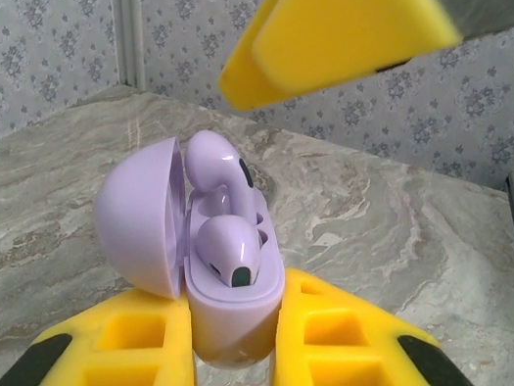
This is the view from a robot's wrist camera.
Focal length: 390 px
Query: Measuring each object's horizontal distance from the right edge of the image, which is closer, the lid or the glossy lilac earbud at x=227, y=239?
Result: The glossy lilac earbud
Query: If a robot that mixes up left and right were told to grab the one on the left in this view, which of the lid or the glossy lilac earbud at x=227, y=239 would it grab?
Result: The glossy lilac earbud
